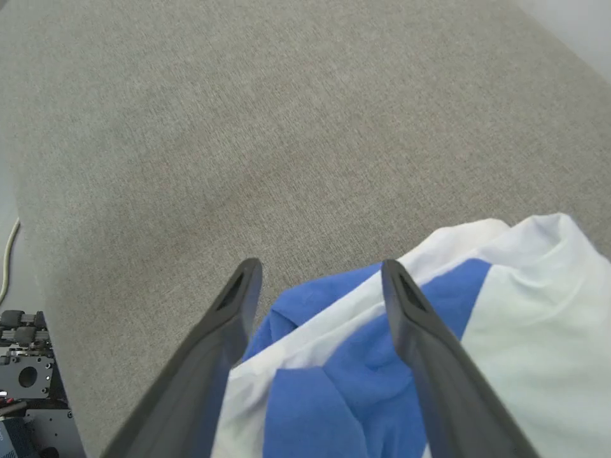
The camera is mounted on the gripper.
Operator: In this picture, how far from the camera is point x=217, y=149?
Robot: 22.1 cm.
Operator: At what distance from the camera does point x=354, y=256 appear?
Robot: Somewhere near 18.5 cm.
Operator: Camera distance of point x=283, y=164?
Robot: About 21.0 cm from the camera.
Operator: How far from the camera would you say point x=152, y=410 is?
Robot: Close to 5.9 cm.
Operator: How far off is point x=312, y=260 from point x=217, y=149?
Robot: About 10.4 cm apart.
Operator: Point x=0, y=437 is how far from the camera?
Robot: It's roughly 36.6 cm from the lens.
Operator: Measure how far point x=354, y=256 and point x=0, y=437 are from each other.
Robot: My estimate is 48.9 cm.
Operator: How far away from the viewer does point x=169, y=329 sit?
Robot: Close to 19.0 cm.
